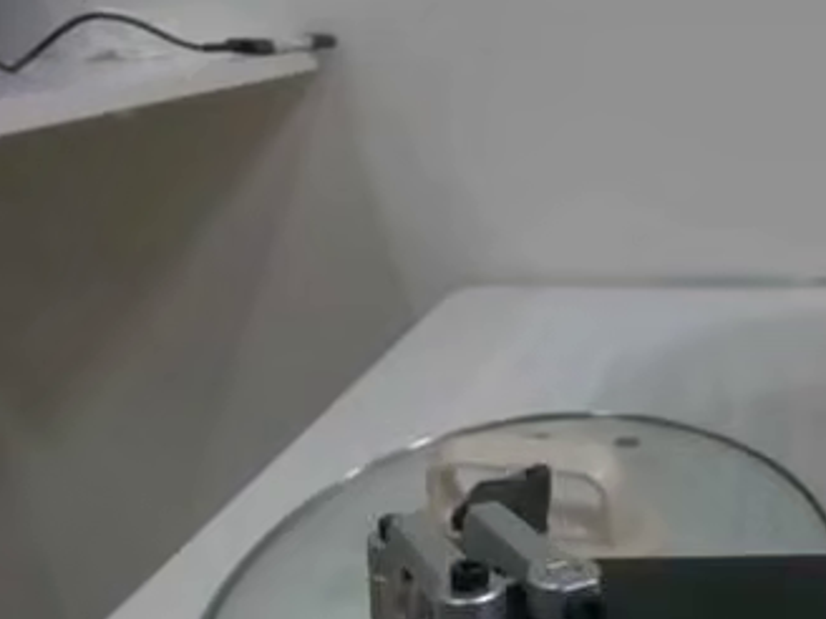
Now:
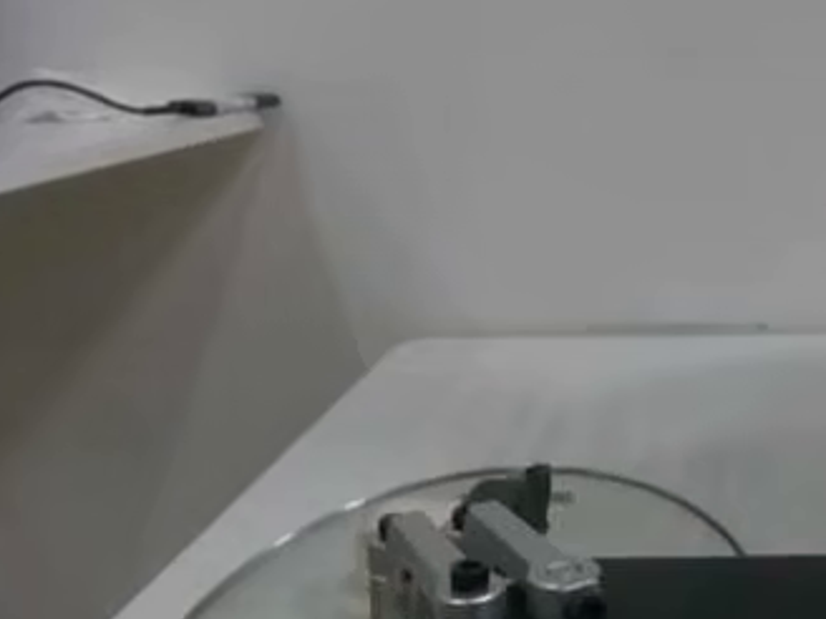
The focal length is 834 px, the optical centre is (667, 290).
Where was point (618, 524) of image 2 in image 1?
[680, 476]
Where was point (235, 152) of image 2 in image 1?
[290, 92]
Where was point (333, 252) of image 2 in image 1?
[387, 198]
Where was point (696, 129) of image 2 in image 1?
[760, 73]
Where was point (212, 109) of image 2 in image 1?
[270, 48]
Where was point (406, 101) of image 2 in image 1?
[462, 42]
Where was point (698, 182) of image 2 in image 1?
[761, 128]
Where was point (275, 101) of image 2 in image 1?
[332, 42]
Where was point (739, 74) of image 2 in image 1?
[806, 14]
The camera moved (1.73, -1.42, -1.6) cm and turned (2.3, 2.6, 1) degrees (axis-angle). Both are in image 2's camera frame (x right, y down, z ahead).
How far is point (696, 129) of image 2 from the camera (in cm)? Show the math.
Same point in image 1: (760, 73)
Lens distortion: small
With the camera's turn undone = (760, 73) rotated by (-2.3, -2.6, -1) degrees = (718, 108)
Disparity in x = 718 - 696 = 22 px
Pixels from centre = 718 - 667 = 51 px
Depth = (focal length * move right - pixels from centre * move ahead) / disparity = (834 * 1.73 - 51 * (-1.6)) / 22 = (1442.82 - (-81.6)) / 22 = 1524.42 / 22 = 69.3 cm
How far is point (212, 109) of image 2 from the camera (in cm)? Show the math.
Same point in image 1: (270, 48)
Lens distortion: small
With the camera's turn undone = (270, 48) rotated by (-2.3, -2.6, -1) degrees = (223, 86)
Disparity in y = 86 - 109 = -23 px
Pixels from centre = 86 - 290 = -204 px
Depth = (focal length * move down - pixels from centre * move ahead) / disparity = (834 * (-1.42) - (-204) * (-1.6)) / (-23) = (-1184.28 - 326.4) / (-23) = -1510.68 / (-23) = 65.7 cm
